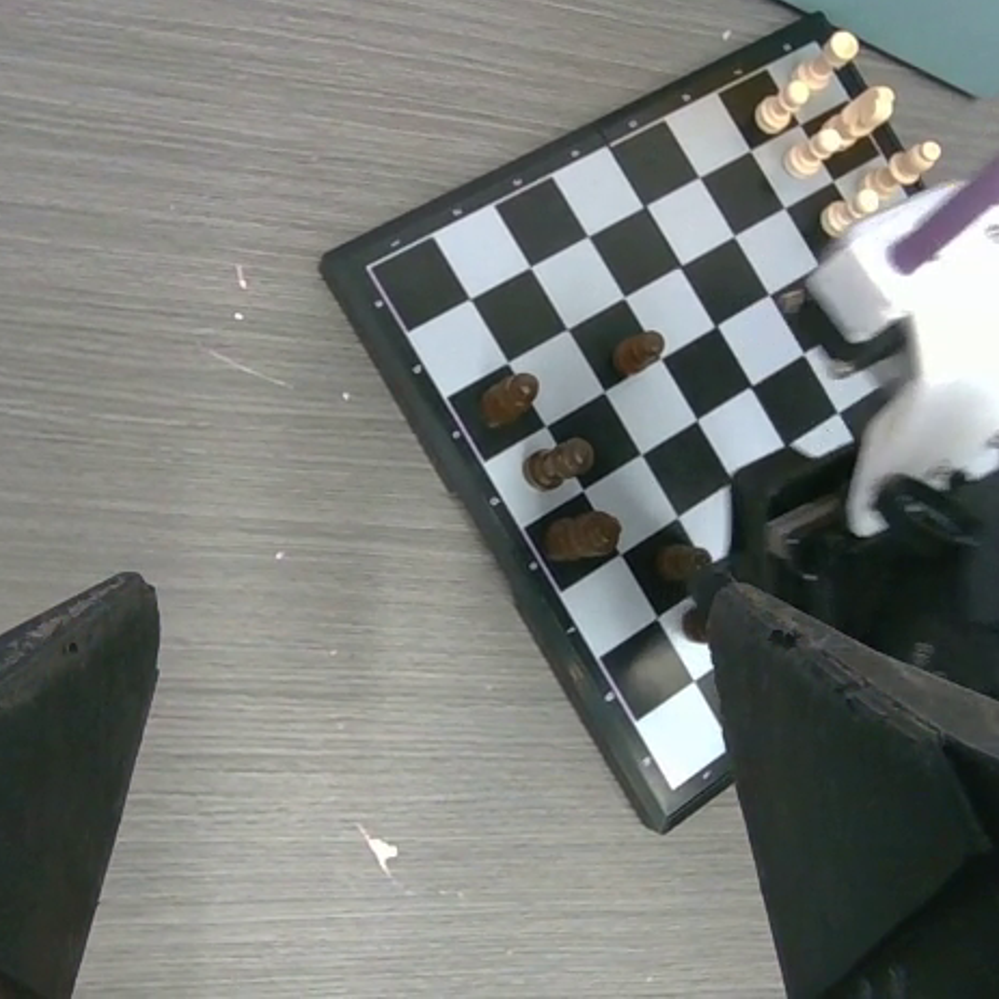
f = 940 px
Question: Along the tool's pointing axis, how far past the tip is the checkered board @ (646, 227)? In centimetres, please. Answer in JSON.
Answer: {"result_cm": 27.7}

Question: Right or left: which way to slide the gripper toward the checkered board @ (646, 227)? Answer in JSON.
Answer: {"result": "right"}

